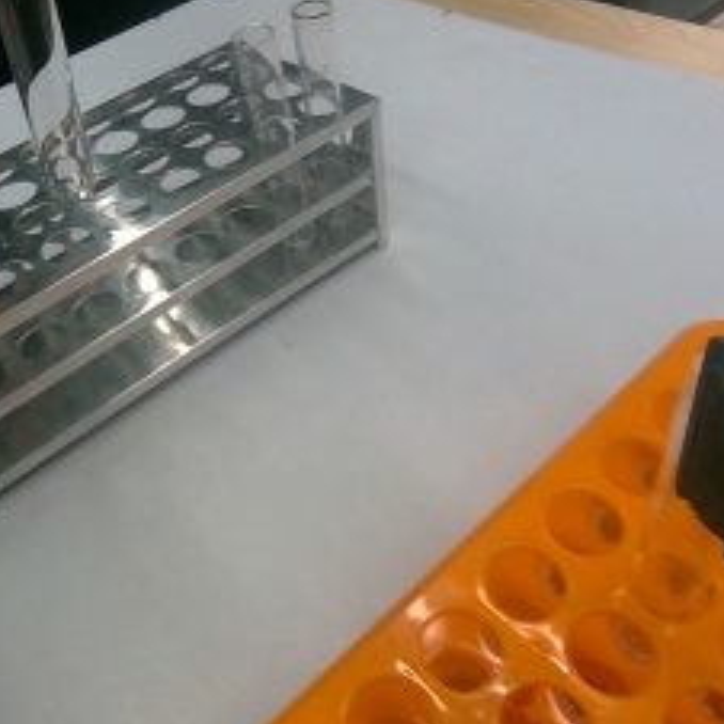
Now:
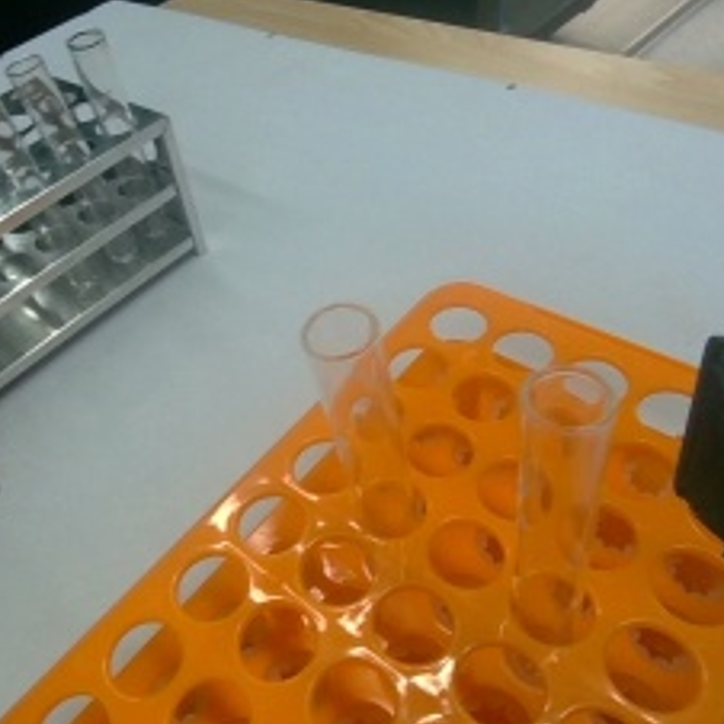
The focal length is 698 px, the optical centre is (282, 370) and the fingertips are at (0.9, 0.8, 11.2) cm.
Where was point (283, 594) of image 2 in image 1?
[521, 683]
